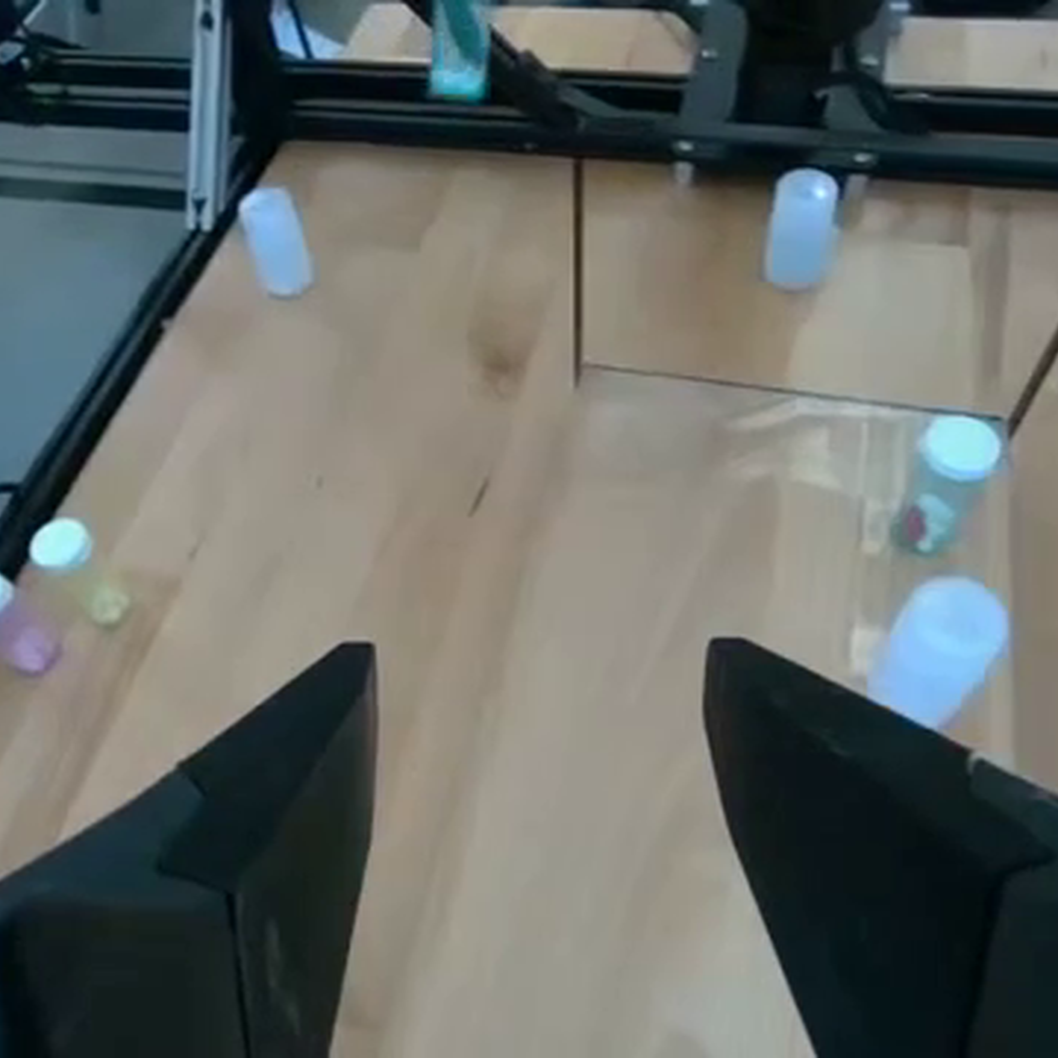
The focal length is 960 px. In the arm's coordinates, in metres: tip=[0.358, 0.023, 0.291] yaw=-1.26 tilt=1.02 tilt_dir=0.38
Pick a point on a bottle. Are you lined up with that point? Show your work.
Bottle: pixel (60, 545)
Where the gripper would land if lowered vertically: below the image
Offset right in the image ≈ -0.227 m
Offset up in the image ≈ 0.206 m
Image right, in the arm's axes = (cos(yaw), sin(yaw)) = (cos(-1.26), sin(-1.26)) = (0.306, -0.952)
Image up, in the arm's axes = (-sin(yaw), cos(yaw)) = (0.952, 0.306)
Move = offset right × image right + offset up × image up = -0.227 × (0.306, -0.952) + 0.206 × (0.952, 0.306) = (0.127, 0.279) m
New position = tip + move = (0.358, 0.023) + (0.127, 0.279) = (0.485, 0.302) m
Distance to move = √(0.127² + 0.279²) = 0.307 m
Lined up (within 0.02 m)? 0.307 ≥ 0.02, so no
